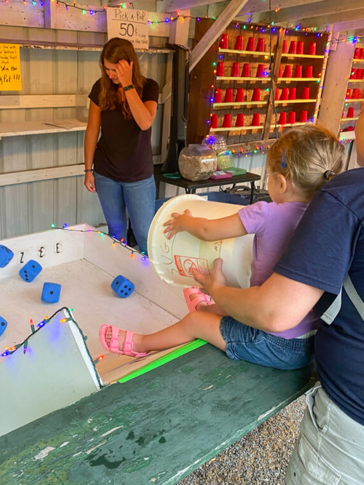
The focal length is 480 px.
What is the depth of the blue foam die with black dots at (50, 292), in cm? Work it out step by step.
Edge pixels: (50, 282), (50, 303)
Actual span ~ 11.2 cm
Span in the image = 303 - 282 = 21 px
Distance from the camera = focal length * actual span / span in the image = 480 * 11.2 / 21 = 256.0 cm
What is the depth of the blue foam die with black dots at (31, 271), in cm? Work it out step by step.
Edge pixels: (38, 262), (22, 279)
Actual span ~ 13.1 cm
Span in the image = sqrt((38 - 22)**2 + (279 - 262)**2) = 23 px
Distance from the camera = focal length * actual span / span in the image = 480 * 13.1 / 23 = 273.4 cm
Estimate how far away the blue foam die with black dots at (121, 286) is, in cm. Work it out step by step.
Edge pixels: (113, 280), (131, 294)
Actual span ~ 12.6 cm
Span in the image = sqrt((131 - 113)**2 + (294 - 280)**2) = 23 px
Distance from the camera = focal length * actual span / span in the image = 480 * 12.6 / 23 = 263.0 cm
